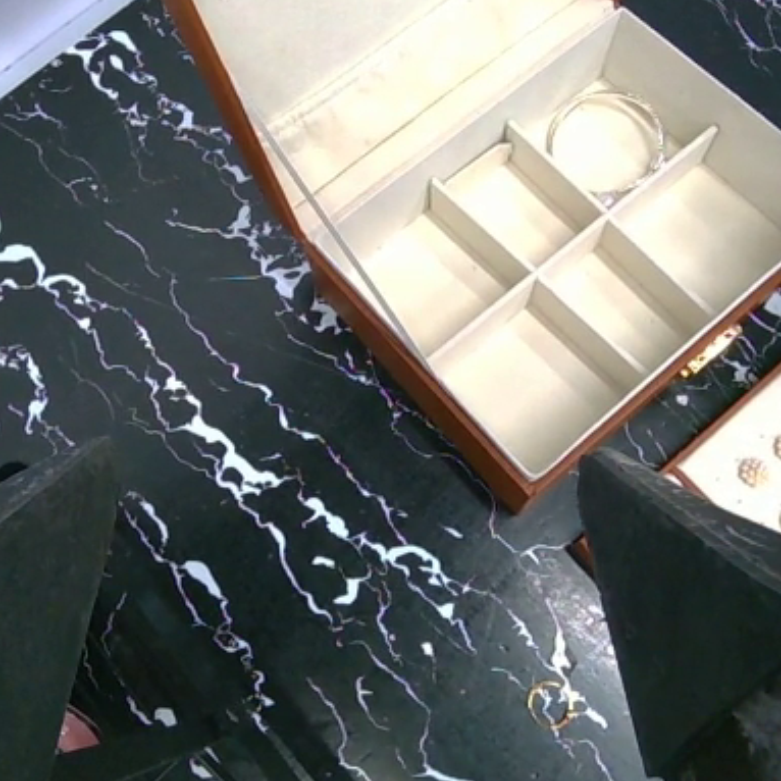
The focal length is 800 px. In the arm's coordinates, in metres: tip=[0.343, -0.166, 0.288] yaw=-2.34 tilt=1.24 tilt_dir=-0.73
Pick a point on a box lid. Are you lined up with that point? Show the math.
Box lid: pixel (341, 1)
Where the gripper would land, going straight down: (401, 598)
Error right in the picture ≈ -0.020 m
Error up in the picture ≈ 0.246 m
Picture right, in the arm's axes = (cos(yaw), sin(yaw)) = (cos(-2.34), sin(-2.34)) = (-0.696, -0.718)
Picture up, in the arm's axes = (-sin(yaw), cos(yaw)) = (0.718, -0.696)
Move = error right × picture right + error up × picture up = -0.020 × (-0.696, -0.718) + 0.246 × (0.718, -0.696) = (0.191, -0.157) m
New position = tip + move = (0.343, -0.166) + (0.191, -0.157) = (0.534, -0.323) m
Length of the move = √(0.191² + (-0.157)²) = 0.247 m
Lined up (within 0.02 m)? 0.247 ≥ 0.02, so no
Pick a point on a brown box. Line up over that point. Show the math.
Brown box: pixel (394, 29)
Where the gripper would land, going straight down: (401, 598)
Error right in the picture ≈ 0.003 m
Error up in the picture ≈ 0.257 m
Picture right, in the arm's axes = (cos(yaw), sin(yaw)) = (cos(-2.34), sin(-2.34)) = (-0.696, -0.718)
Picture up, in the arm's axes = (-sin(yaw), cos(yaw)) = (0.718, -0.696)
Move = error right × picture right + error up × picture up = 0.003 × (-0.696, -0.718) + 0.257 × (0.718, -0.696) = (0.182, -0.181) m
New position = tip + move = (0.343, -0.166) + (0.182, -0.181) = (0.525, -0.347) m
Length of the move = √(0.182² + (-0.181)²) = 0.257 m
Lined up to begin with (within 0.02 m)? 0.257 ≥ 0.02, so no
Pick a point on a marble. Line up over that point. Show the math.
Marble: pixel (78, 274)
Where the gripper would land, going straight down: (401, 598)
Error right in the picture ≈ -0.195 m
Error up in the picture ≈ 0.188 m
Picture right, in the arm's axes = (cos(yaw), sin(yaw)) = (cos(-2.34), sin(-2.34)) = (-0.696, -0.718)
Picture up, in the arm's axes = (-sin(yaw), cos(yaw)) = (0.718, -0.696)
Move = error right × picture right + error up × picture up = -0.195 × (-0.696, -0.718) + 0.188 × (0.718, -0.696) = (0.271, 0.009) m
New position = tip + move = (0.343, -0.166) + (0.271, 0.009) = (0.614, -0.157) m
Length of the move = √(0.271² + 0.009²) = 0.271 m
Lined up to begin with (within 0.02 m)? 0.271 ≥ 0.02, so no
